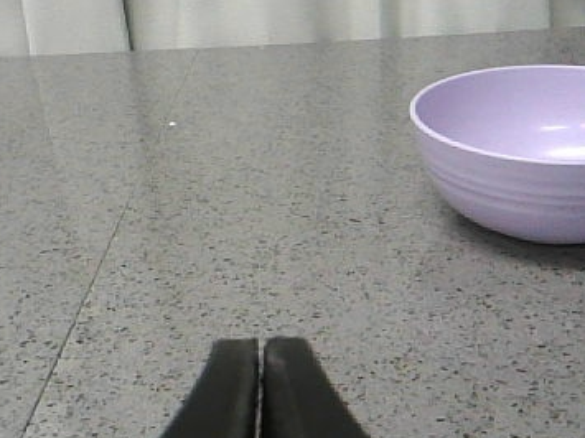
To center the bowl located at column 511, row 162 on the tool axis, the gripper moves 11 centimeters to the right and 4 centimeters down.
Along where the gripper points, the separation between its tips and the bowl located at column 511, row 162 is 23 centimeters.
